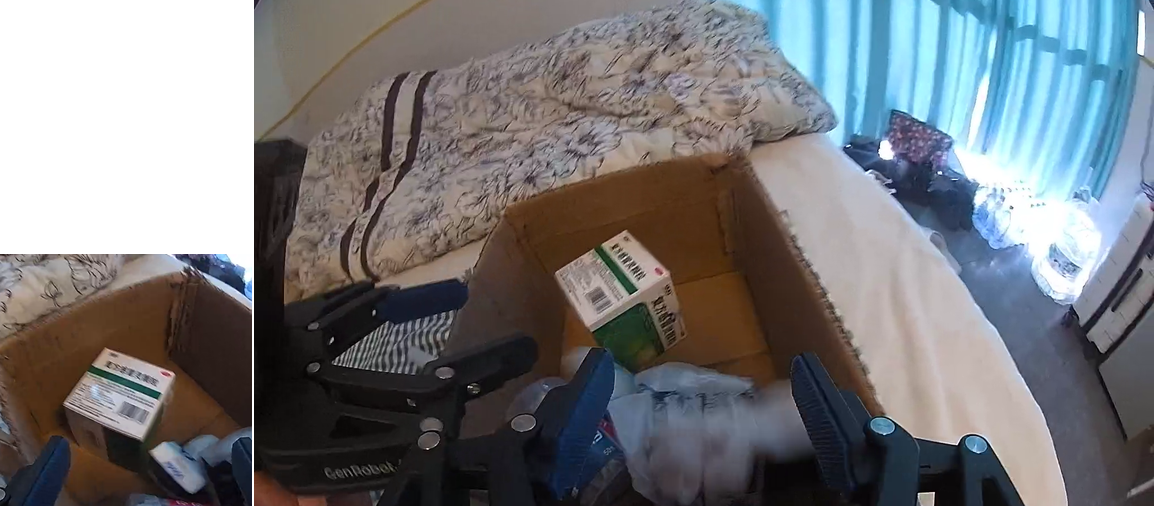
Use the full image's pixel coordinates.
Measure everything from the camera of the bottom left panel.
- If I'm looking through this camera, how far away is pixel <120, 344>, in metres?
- 0.28 metres
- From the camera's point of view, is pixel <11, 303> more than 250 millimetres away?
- yes
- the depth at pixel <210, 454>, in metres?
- 0.21 metres
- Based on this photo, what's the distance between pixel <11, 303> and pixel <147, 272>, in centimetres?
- 28 centimetres
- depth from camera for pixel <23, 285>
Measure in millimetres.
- 395 millimetres
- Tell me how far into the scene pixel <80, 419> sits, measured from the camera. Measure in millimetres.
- 234 millimetres
